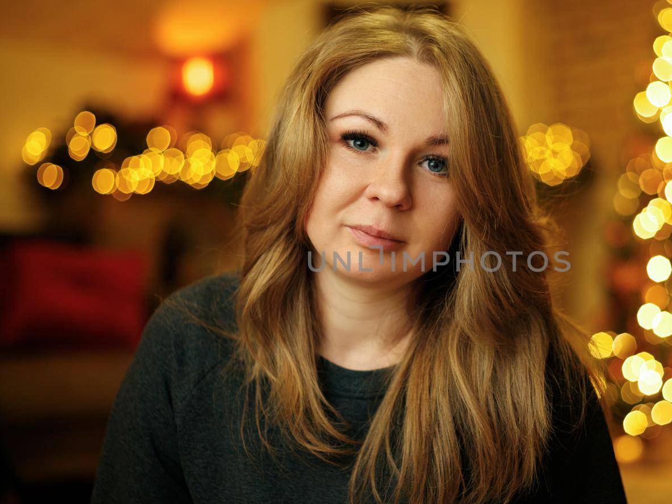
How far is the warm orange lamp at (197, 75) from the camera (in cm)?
414.1
